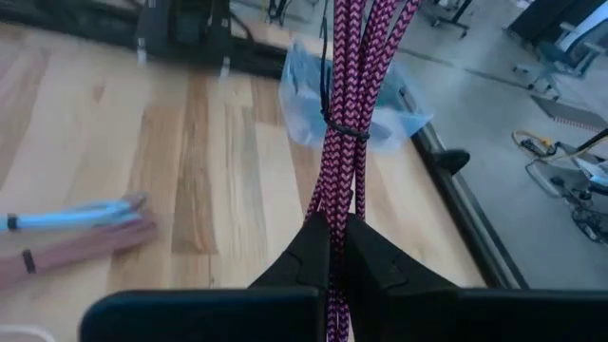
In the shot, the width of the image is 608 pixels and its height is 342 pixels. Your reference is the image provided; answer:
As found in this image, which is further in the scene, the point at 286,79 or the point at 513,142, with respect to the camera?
the point at 513,142

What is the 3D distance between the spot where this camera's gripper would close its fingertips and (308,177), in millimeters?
269

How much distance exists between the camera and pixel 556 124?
3437mm

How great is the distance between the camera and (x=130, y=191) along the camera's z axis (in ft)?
0.936

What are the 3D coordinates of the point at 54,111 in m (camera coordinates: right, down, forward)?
(-0.251, -0.062, 0.308)

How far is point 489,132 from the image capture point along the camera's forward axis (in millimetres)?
2751

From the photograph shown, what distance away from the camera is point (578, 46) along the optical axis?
3.867m

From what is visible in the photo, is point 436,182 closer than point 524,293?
No

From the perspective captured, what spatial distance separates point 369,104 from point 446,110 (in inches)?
115.32

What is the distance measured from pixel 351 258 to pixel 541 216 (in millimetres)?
2714

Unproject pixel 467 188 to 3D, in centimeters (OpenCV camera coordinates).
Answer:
(110.5, 10.5, 207.0)

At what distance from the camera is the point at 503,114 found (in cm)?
309.9

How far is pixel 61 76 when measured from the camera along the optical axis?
0.339 m

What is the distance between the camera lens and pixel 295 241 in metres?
0.081

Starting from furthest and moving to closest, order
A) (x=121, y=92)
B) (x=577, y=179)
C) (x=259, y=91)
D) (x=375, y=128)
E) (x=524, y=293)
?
(x=577, y=179) → (x=259, y=91) → (x=375, y=128) → (x=121, y=92) → (x=524, y=293)

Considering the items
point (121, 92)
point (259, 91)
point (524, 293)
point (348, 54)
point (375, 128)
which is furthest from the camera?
point (259, 91)

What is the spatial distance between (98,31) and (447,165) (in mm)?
518

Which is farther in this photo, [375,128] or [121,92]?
[375,128]

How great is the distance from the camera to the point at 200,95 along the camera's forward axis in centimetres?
40.1

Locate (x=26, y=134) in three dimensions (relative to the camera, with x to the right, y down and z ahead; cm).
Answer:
(-25.7, -3.6, 28.3)

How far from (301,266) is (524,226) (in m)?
2.483

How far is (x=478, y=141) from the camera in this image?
2.570 m

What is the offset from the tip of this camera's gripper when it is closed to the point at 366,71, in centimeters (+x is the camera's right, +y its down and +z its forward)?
(0.8, -4.9, -1.7)

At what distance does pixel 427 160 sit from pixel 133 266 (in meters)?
0.415

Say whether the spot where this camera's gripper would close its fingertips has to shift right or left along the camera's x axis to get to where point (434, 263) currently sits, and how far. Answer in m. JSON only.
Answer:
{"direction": "right", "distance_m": 0.144}

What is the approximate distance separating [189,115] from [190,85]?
2.34 inches

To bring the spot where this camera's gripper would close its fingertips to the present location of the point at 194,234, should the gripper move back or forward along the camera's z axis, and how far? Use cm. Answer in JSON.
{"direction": "forward", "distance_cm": 17.3}
